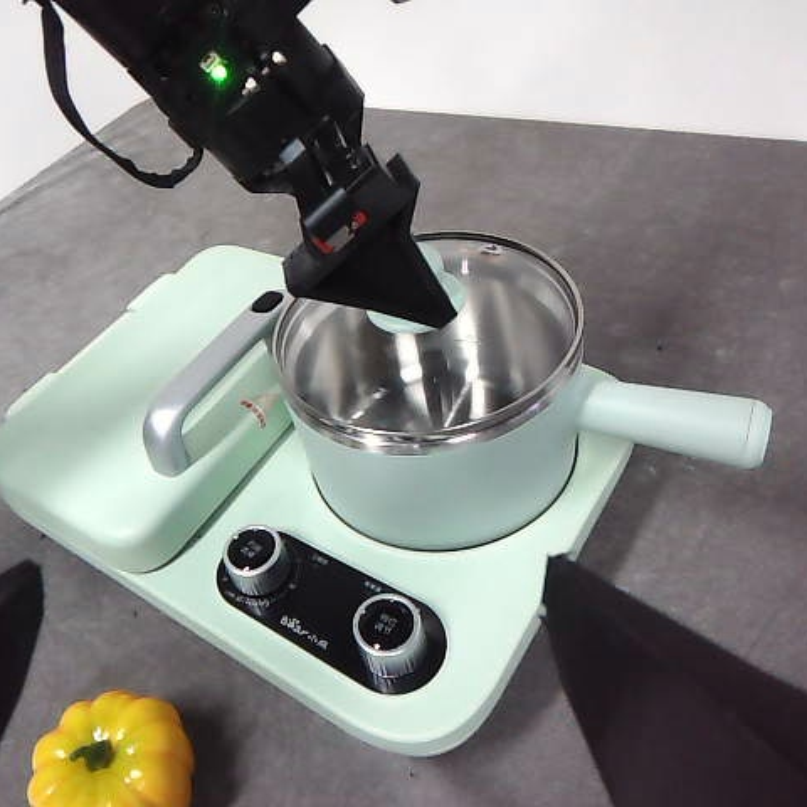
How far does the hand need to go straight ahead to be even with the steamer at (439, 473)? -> 0.213 meters
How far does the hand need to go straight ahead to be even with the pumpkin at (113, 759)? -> 0.179 meters
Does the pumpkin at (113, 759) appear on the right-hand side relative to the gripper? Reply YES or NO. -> NO
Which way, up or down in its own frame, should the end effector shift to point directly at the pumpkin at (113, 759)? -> down
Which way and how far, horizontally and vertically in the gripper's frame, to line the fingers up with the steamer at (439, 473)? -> 0.068 meters right, 0.087 meters down
